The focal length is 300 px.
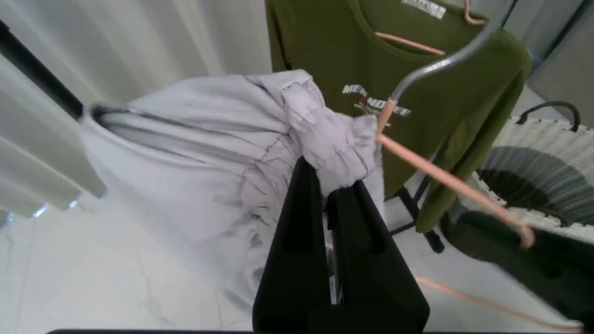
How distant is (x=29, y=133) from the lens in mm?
1085

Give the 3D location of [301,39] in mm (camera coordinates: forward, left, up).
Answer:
(551, -7, 236)

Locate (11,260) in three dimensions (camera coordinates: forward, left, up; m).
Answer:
(1.339, 1.303, -0.425)

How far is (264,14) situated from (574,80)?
1433 mm

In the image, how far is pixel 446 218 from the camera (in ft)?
3.598

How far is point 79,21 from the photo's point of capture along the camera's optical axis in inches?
33.83

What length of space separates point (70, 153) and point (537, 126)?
1.722 meters

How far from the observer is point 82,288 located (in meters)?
1.243

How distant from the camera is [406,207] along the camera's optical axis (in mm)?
1263

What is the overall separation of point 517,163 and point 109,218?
172.9 cm

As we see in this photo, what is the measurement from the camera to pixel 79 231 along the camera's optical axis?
1.381m

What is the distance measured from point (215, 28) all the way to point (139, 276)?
103.5 cm

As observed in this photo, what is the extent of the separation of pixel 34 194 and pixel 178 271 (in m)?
0.744

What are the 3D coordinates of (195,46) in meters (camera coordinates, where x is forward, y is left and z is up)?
(1.041, 0.357, 0.421)

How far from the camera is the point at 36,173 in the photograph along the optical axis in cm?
124.5

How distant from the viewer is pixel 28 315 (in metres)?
1.206

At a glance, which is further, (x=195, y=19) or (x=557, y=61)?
(x=557, y=61)

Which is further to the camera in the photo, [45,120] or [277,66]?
[45,120]

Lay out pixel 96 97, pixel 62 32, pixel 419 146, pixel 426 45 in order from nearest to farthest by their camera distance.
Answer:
pixel 426 45
pixel 419 146
pixel 62 32
pixel 96 97

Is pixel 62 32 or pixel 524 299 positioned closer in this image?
pixel 62 32

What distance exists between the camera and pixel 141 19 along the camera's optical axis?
0.909 m

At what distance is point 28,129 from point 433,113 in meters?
1.344

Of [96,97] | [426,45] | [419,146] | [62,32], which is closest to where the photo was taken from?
[426,45]
